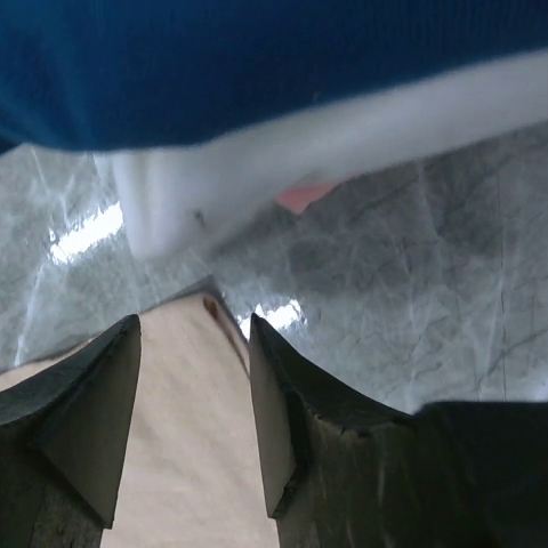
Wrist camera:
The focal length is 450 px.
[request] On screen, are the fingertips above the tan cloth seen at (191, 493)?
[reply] yep
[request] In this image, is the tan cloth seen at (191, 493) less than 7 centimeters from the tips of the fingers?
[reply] nope
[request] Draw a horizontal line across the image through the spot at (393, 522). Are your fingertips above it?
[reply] yep
